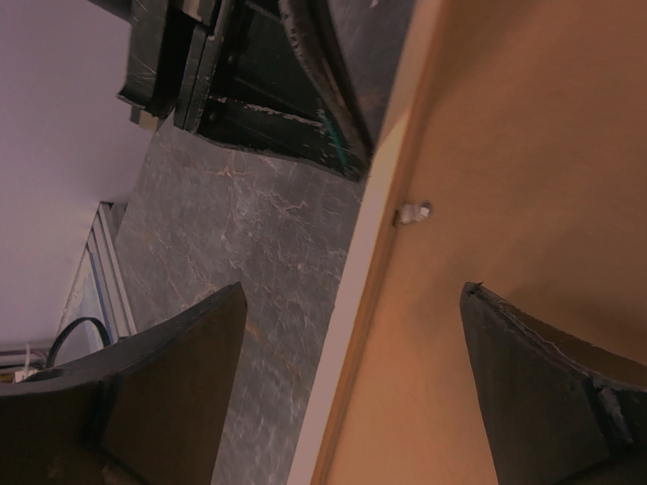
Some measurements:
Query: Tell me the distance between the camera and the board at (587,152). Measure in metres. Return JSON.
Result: {"result_m": 0.141}
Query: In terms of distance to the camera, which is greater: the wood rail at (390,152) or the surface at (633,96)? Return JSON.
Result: {"result": "wood rail at (390,152)"}
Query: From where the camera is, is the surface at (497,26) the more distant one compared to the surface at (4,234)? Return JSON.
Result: {"result": false}
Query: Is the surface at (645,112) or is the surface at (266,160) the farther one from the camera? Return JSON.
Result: {"result": "surface at (266,160)"}
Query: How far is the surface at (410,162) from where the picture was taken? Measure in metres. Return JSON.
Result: {"result_m": 0.196}
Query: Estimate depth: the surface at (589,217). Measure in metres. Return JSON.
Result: {"result_m": 0.139}
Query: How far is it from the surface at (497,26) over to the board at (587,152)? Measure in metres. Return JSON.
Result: {"result_m": 0.066}
